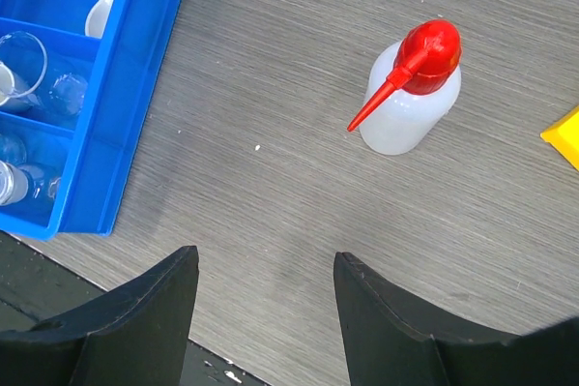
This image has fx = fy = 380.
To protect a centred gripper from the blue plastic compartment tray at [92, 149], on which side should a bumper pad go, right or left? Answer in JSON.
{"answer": "left"}

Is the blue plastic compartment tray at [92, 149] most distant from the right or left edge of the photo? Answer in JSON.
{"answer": "right"}

